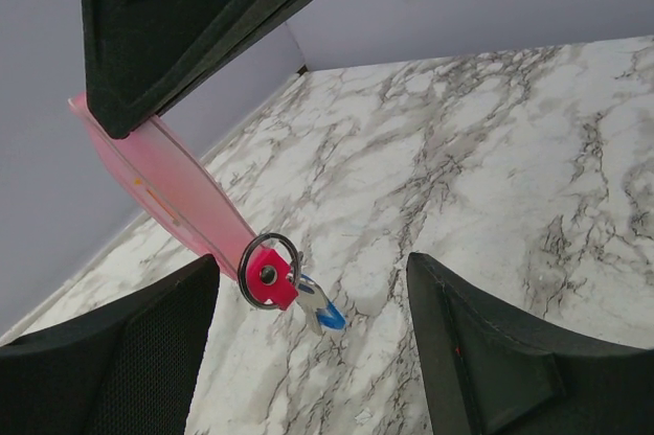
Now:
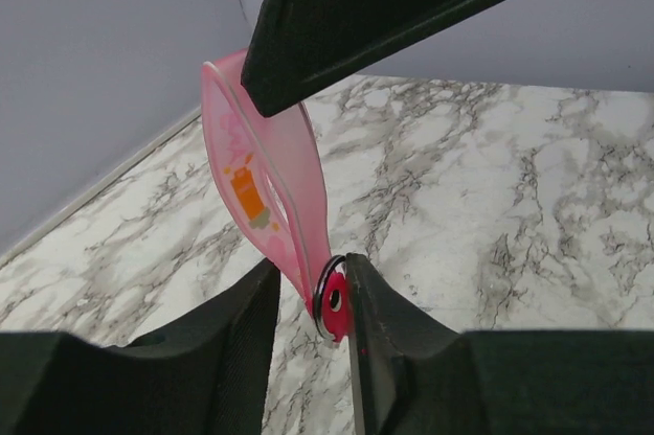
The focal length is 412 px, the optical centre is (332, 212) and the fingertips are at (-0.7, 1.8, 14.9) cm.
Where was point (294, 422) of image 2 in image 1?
out of view
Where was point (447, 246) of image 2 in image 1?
[489, 234]
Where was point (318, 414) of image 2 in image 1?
[338, 427]
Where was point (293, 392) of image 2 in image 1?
[314, 402]
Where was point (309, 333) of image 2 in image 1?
[334, 337]
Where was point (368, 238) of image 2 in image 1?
[402, 233]
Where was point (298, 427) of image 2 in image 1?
out of view
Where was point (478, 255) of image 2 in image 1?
[526, 243]
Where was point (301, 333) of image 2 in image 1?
[327, 337]
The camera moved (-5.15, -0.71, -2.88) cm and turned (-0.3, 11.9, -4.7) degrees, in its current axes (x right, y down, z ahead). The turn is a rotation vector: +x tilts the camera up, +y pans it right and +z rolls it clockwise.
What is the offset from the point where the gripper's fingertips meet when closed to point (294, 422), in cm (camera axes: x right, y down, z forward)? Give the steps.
In image 1: out of view, so can't triangulate
Depth by eye ≈ 28.1 cm
Right of the camera ≈ -2.6 cm
Down from the camera ≈ 14.5 cm
Offset = (right, down, depth) - fingertips = (-2.6, 14.5, 28.1) - (-0.7, 1.8, 14.9) = (-1.9, 12.7, 13.2) cm
If I closed now, would that point be between the fingertips? no
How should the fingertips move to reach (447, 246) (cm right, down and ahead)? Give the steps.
In image 1: (489, 234)
Lens distortion: small
With the camera's turn undone = (489, 234) rotated by (0.3, -11.9, 4.7) degrees = (395, 239)
Shift in x = 395 - 447 = -52 px
Pixels from centre = 395 - 332 = 63 px
Depth = (focal length × move right - pixels from centre × move ahead) / shift = (412 × (-5.15) - 63 × (-2.88)) / (-52) = (-2121.8 - (-181.44)) / (-52) = -1940.36 / (-52) = 37.3 cm
Right of the camera = (x - centre x) × depth / focal length = (447 - 332) × 37.3 / 412 = 10.4 cm
Down from the camera = (y - centre y) × depth / focal length = (246 - 212) × 37.3 / 412 = 3.1 cm
Offset = (right, down, depth) - fingertips = (10.4, 3.1, 37.3) - (-0.7, 1.8, 14.9) = (11.1, 1.3, 22.4) cm
If I closed now, would that point be between the fingertips? no
